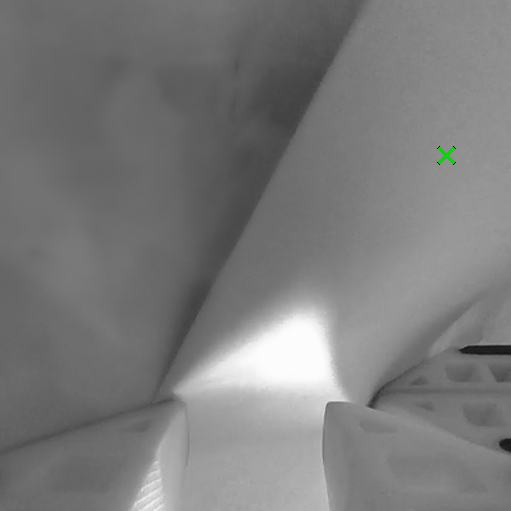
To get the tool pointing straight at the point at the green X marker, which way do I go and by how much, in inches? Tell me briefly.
The offset is 1.6 inches to the right and 1.7 inches up.

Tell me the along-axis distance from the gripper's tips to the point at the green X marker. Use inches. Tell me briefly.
The point at the green X marker is 1.2 inches ahead.

